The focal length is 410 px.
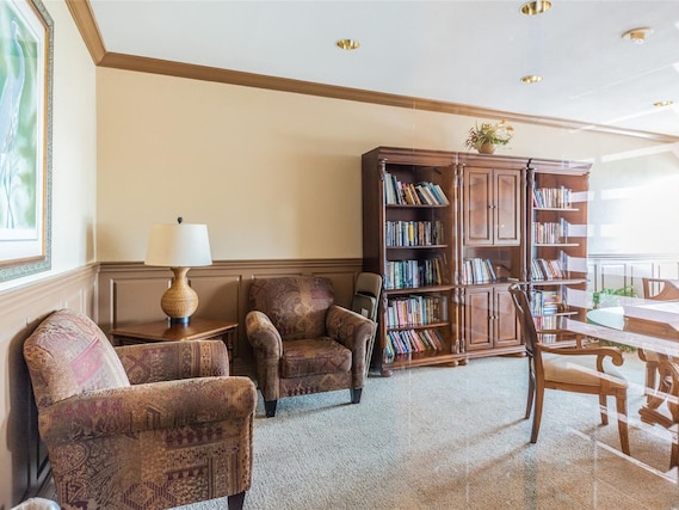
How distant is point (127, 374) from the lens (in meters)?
2.06

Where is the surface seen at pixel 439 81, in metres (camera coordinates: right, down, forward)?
(0.87, -1.49, 3.51)

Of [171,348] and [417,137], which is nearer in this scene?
[171,348]

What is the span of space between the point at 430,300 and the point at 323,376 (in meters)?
1.48

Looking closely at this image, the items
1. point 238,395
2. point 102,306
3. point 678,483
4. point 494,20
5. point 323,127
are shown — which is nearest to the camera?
point 238,395

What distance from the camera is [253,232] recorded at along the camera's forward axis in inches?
138

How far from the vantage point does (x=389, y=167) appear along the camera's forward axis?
392cm

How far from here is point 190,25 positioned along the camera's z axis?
2640 mm

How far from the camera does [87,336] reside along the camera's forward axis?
68.4 inches

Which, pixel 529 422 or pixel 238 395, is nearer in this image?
pixel 238 395

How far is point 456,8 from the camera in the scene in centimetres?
239

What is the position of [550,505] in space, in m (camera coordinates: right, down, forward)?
(0.98, 1.16, 1.87)

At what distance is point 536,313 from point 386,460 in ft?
8.84

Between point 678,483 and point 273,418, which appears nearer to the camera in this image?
point 678,483

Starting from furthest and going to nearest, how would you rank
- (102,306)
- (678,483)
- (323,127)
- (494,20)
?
(323,127) → (102,306) → (494,20) → (678,483)

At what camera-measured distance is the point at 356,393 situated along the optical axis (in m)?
2.98

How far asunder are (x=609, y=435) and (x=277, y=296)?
243cm

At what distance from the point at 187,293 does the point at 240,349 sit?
2.63 ft

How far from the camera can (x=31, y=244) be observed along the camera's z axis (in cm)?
165

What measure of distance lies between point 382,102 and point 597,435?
124 inches

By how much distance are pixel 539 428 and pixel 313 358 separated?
151cm

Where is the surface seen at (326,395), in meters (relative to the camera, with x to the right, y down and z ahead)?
(-0.10, 1.08, 3.13)

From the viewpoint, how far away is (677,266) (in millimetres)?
3795
